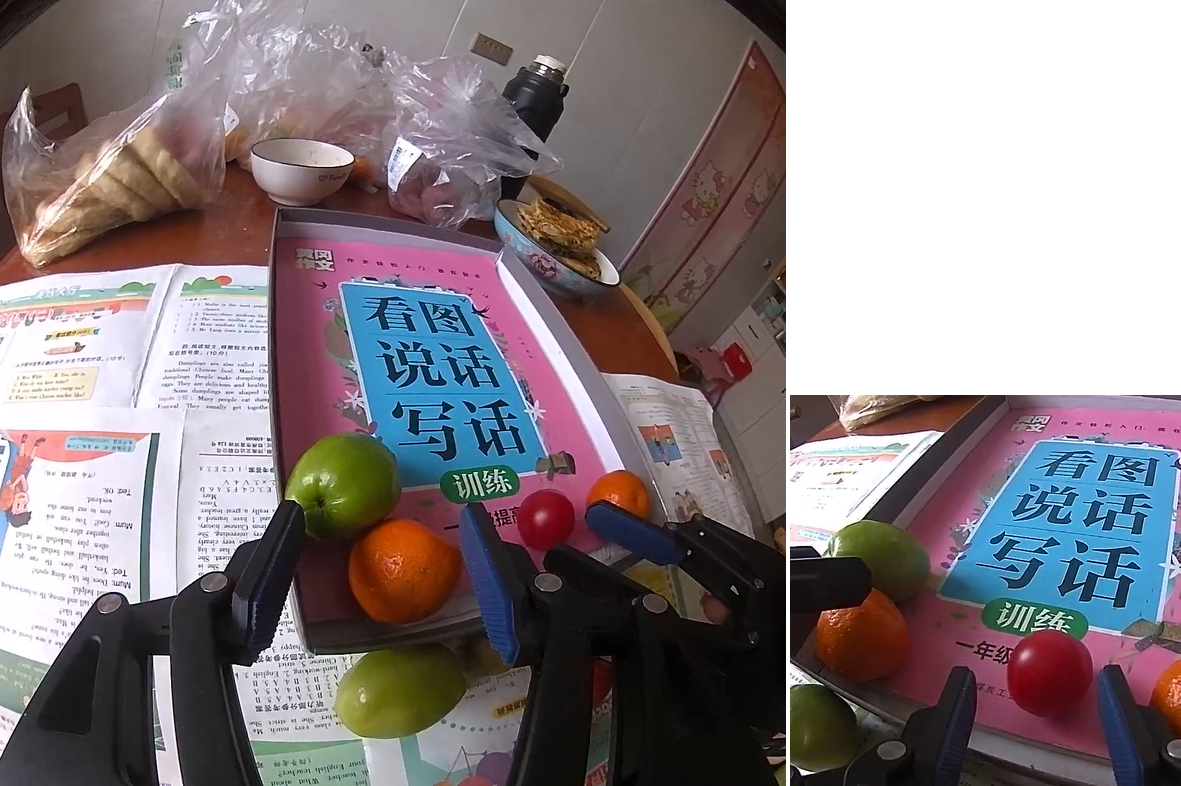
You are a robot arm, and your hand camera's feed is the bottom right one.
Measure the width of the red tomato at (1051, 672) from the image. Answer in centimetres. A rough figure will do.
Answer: 3 cm
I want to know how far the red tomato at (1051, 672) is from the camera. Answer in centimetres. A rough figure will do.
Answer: 13 cm
